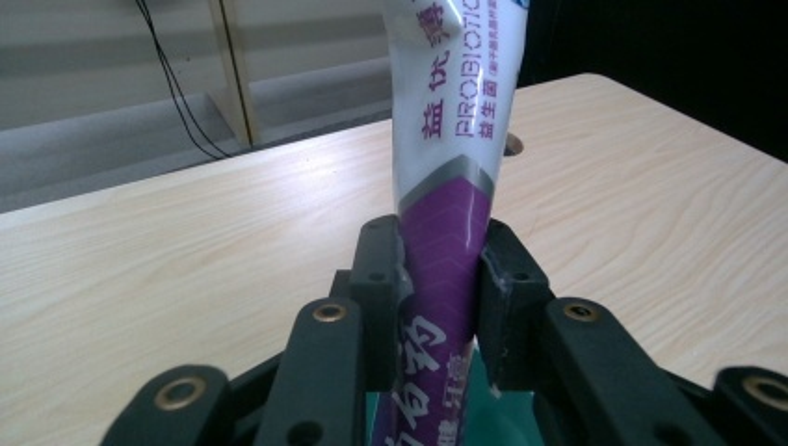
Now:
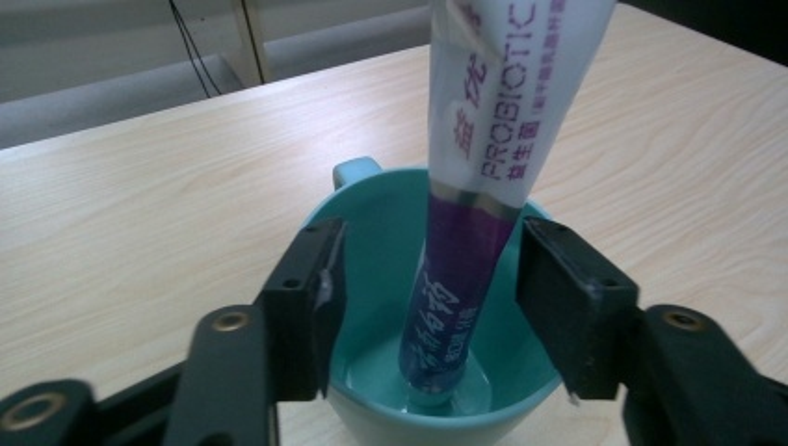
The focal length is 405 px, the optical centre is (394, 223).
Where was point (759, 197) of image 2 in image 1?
[744, 295]
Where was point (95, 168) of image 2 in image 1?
[55, 250]
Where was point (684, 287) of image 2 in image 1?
hidden
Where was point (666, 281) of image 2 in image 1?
hidden
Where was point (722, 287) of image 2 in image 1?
hidden
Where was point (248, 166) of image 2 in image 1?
[223, 251]
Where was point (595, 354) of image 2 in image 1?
on the gripper
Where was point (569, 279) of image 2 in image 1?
on the gripper
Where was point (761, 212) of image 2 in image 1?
[747, 312]
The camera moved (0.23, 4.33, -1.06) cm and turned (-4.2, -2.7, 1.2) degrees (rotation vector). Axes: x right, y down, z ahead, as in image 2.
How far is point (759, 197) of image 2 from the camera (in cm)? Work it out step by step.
Match in image 1: (744, 295)
Lens distortion: small
Corrected for the turn = (744, 295) rotated by (4.2, 2.7, -1.2) degrees = (776, 259)
Disparity in y = 259 - 197 = 62 px
Pixels from centre = 259 - 223 = 36 px
Depth = (focal length * move down - pixels from centre * move ahead) / disparity = (405 * 4.33 - 36 * (-1.06)) / 62 = (1753.65 - (-38.16)) / 62 = 1791.81 / 62 = 28.9 cm
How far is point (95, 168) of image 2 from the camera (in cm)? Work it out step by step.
Match in image 1: (55, 250)
Lens distortion: small
Corrected for the turn = (55, 250) rotated by (4.2, 2.7, -1.2) degrees = (87, 226)
Disparity in y = 226 - 168 = 58 px
Pixels from centre = 226 - 223 = 3 px
Depth = (focal length * move down - pixels from centre * move ahead) / disparity = (405 * 4.33 - 3 * (-1.06)) / 58 = (1753.65 - (-3.18)) / 58 = 1756.83 / 58 = 30.3 cm
